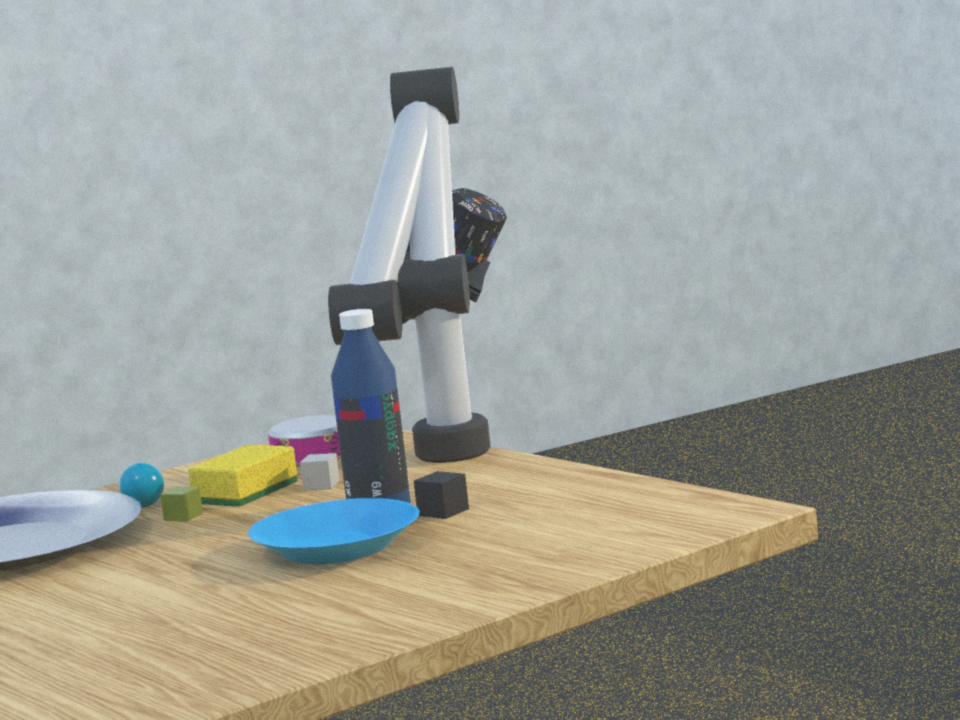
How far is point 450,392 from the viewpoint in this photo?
2.235 meters

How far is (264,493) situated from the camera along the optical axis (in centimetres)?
218.2

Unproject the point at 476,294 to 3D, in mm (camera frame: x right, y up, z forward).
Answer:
(-4, 70, 2385)

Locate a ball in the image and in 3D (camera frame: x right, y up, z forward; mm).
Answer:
(142,483), at (-326, -119, 2169)

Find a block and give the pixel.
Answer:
(319, 471)

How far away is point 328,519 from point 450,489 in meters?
0.113

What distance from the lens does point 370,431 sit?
2.058 m

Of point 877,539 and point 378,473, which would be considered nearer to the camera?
point 378,473

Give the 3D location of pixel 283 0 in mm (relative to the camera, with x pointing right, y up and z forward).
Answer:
(-436, 797, 4982)

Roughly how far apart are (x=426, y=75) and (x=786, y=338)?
11.852ft

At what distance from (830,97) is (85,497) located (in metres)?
3.901

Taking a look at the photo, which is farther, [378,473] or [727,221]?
[727,221]

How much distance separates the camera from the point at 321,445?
2281 millimetres

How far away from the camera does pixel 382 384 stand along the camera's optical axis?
2.056 metres

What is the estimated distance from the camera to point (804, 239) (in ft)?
18.990

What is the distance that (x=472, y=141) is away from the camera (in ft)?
17.269

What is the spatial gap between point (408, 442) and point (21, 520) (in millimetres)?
412

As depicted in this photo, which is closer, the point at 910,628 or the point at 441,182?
the point at 441,182

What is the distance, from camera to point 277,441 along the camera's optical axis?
2291 mm
